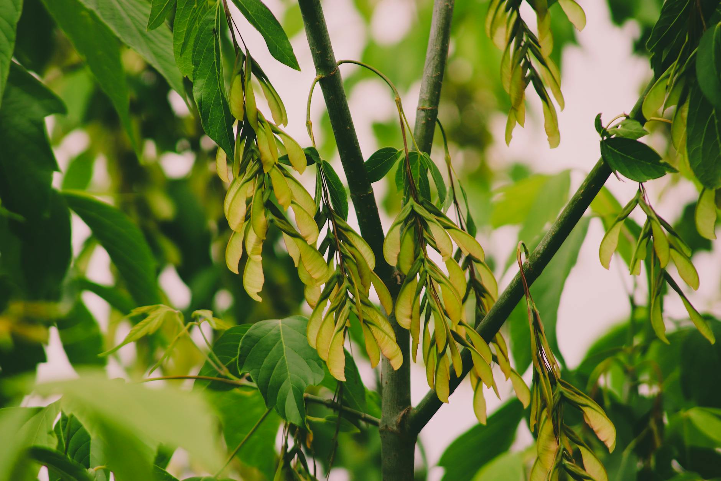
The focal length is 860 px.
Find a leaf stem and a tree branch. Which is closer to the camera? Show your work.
Leaf stem: pixel (342, 409), depth ≈ 63.2 cm
Tree branch: pixel (529, 271), depth ≈ 55.5 cm
Depths: 55.5 < 63.2
Closer: tree branch
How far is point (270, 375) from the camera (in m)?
0.592
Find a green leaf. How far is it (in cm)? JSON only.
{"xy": [138, 420], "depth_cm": 38.9}
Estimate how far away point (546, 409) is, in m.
0.527
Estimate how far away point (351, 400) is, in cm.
66.8
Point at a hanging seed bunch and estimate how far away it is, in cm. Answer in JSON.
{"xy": [265, 185], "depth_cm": 50.6}
